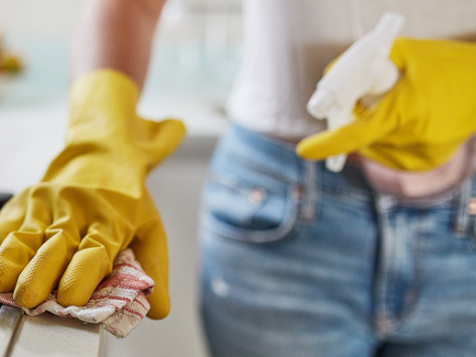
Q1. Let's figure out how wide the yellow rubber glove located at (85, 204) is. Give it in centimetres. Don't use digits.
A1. Thirteen centimetres.

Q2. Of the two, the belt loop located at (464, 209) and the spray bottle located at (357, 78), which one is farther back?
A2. The belt loop.

